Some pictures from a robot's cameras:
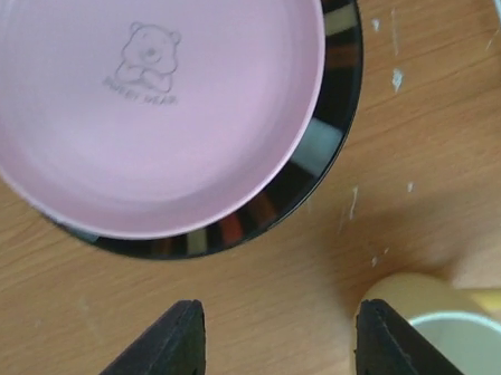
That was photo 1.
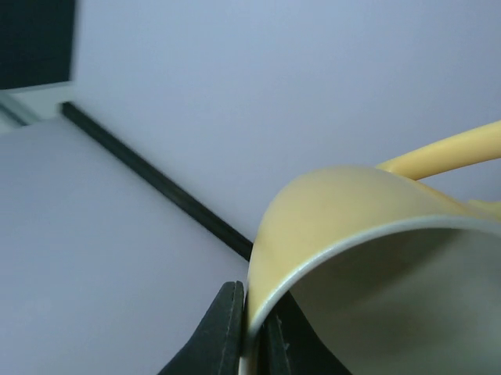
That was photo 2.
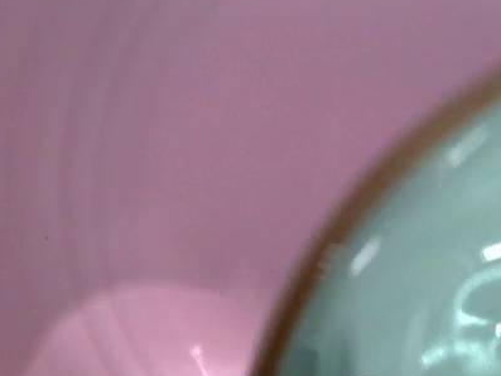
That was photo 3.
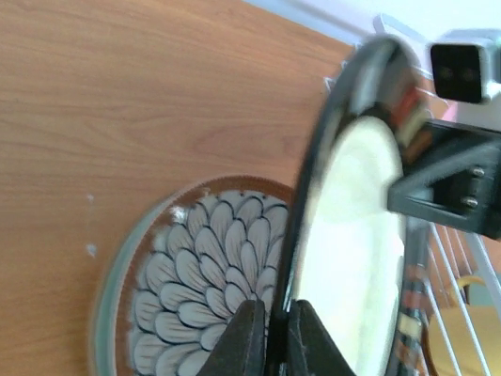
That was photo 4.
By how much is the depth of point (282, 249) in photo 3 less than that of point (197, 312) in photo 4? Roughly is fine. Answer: 10 centimeters
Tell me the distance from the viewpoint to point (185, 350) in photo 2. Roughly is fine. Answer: about 6 centimeters
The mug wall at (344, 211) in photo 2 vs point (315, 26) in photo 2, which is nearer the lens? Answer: the mug wall at (344, 211) in photo 2
